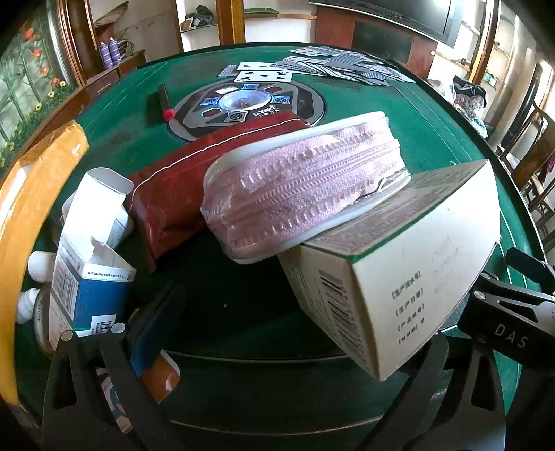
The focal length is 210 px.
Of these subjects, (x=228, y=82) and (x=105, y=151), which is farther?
(x=228, y=82)

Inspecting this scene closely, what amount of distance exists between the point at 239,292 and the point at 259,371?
1.78 inches

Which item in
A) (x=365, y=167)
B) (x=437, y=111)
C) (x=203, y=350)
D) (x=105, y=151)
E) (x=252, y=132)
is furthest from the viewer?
(x=437, y=111)

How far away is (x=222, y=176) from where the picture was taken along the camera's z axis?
0.216 feet

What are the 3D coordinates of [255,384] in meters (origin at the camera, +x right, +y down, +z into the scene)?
(-0.010, 0.081, 0.088)

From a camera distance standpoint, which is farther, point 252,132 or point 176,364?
point 252,132

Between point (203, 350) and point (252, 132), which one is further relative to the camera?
point (252, 132)

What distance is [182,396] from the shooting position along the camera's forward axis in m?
0.08

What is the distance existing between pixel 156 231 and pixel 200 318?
0.06 metres

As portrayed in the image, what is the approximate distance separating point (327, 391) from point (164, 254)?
121mm

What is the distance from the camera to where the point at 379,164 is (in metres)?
0.08

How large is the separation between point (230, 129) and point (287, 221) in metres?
0.12

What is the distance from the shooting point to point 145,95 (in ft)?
0.90

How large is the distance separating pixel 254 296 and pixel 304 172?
2.96 inches

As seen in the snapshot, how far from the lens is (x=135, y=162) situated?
0.17 m

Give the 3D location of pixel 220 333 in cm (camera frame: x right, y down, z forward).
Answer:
(-3.0, 5.7, 10.3)

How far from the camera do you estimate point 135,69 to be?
43.9 cm

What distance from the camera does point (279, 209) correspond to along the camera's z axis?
67 millimetres

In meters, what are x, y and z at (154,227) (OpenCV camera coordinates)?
(-0.070, 0.000, 0.110)

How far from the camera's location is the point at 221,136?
147 millimetres

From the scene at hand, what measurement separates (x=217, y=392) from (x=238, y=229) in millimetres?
91

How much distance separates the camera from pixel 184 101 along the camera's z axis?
238 millimetres

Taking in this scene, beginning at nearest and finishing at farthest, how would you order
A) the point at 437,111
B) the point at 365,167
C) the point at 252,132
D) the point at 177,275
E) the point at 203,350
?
the point at 365,167 < the point at 203,350 < the point at 177,275 < the point at 252,132 < the point at 437,111
